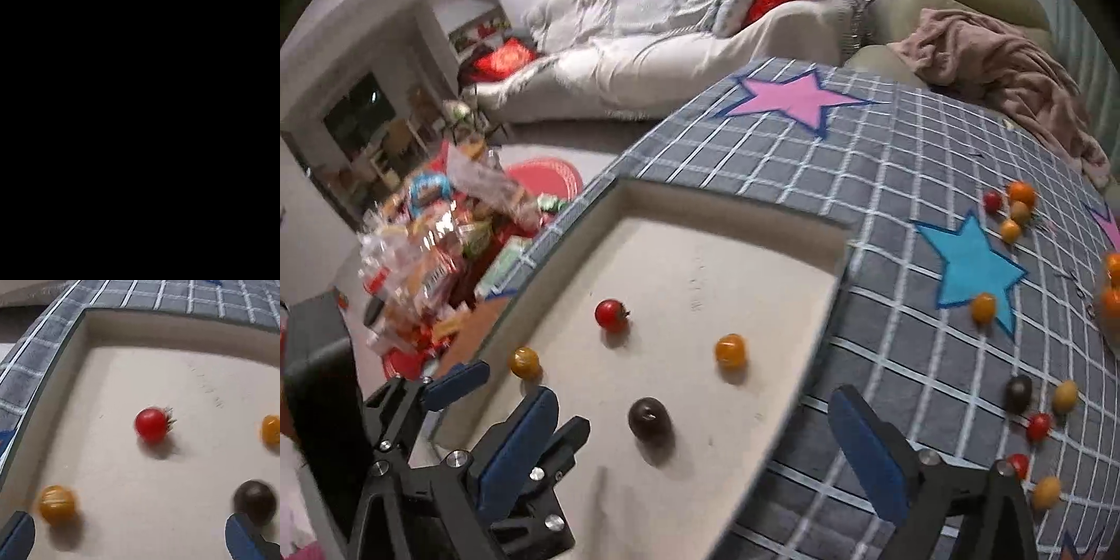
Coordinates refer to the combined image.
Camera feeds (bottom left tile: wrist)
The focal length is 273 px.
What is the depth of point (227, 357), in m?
0.23
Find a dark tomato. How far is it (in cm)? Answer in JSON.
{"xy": [254, 501], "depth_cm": 13.3}
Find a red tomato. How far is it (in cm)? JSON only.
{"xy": [151, 423], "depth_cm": 16.8}
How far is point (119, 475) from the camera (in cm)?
16.9
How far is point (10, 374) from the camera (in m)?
0.22
